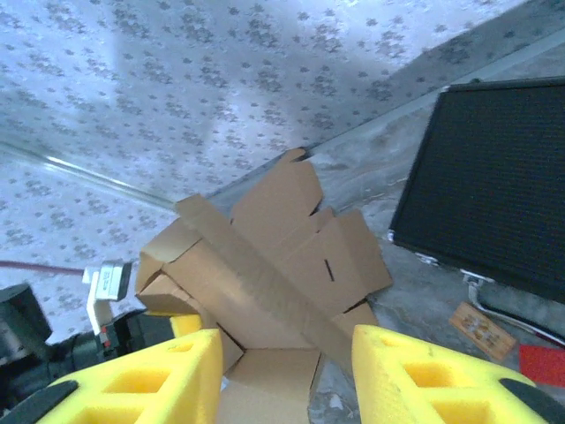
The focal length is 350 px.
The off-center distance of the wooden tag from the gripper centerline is 210mm right.
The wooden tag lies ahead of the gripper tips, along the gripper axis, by 185mm.
